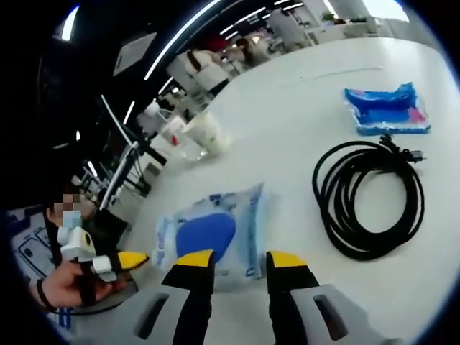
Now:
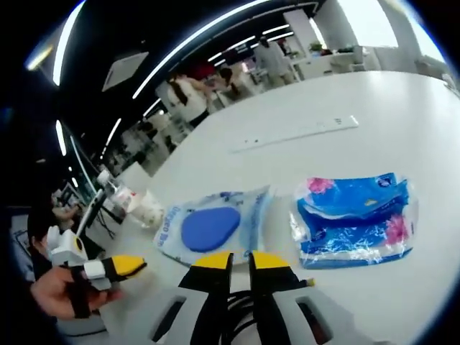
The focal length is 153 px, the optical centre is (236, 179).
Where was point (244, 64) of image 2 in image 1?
[258, 33]
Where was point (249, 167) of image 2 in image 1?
[303, 92]
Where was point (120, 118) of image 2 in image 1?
[134, 101]
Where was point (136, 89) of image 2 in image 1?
[147, 70]
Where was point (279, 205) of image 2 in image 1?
[342, 107]
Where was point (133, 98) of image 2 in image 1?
[145, 79]
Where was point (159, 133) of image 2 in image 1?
[177, 108]
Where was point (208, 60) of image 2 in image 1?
[220, 33]
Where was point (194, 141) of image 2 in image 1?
[229, 95]
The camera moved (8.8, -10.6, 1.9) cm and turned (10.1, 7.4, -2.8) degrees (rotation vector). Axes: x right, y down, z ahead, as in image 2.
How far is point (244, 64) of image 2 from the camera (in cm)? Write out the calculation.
Match in image 1: (258, 33)
Lens distortion: too large to triangulate
Estimated depth ≈ 229.3 cm
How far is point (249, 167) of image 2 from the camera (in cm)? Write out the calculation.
Match in image 1: (303, 92)
Lens distortion: too large to triangulate
Estimated depth ≈ 29.0 cm
